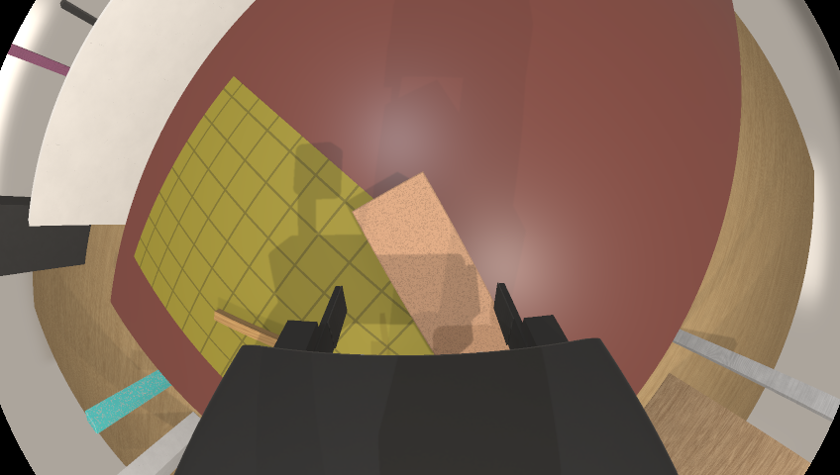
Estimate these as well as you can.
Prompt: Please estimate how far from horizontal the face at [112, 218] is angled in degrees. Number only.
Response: 90

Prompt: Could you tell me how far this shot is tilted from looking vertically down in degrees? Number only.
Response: 2

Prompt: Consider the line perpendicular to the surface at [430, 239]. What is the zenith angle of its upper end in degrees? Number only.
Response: 0

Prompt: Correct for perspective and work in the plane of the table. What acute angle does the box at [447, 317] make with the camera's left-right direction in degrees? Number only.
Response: 61

